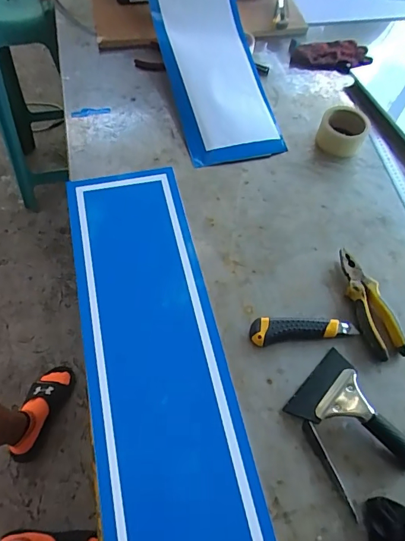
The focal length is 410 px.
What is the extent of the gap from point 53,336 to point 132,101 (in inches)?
34.20

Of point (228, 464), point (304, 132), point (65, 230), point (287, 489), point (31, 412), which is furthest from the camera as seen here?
point (65, 230)

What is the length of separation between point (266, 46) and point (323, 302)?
732mm

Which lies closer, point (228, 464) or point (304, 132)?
point (228, 464)

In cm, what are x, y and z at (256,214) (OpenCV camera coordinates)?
(9.9, -10.2, 75.1)

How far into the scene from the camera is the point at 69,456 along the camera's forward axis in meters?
1.22

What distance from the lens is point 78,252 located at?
27.49 inches

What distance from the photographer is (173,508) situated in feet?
2.53

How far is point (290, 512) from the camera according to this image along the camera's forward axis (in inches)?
20.46

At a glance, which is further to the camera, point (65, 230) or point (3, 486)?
point (65, 230)

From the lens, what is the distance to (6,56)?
4.279ft

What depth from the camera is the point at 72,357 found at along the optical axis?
138.1cm

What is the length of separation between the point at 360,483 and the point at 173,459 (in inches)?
15.09

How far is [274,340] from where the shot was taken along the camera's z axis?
2.109 ft

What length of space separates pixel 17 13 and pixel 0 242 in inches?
31.28

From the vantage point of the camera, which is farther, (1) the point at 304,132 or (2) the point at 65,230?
(2) the point at 65,230

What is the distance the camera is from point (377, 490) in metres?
0.53

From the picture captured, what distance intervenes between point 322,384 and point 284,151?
0.48 meters

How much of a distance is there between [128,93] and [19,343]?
35.88 inches

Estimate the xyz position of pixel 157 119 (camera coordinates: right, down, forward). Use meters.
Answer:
(-0.092, -0.311, 0.850)

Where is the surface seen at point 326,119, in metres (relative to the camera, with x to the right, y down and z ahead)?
(0.251, -0.303, 0.832)

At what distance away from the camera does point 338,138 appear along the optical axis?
0.83 meters

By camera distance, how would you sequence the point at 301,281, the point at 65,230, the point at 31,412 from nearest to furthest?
the point at 301,281 < the point at 31,412 < the point at 65,230
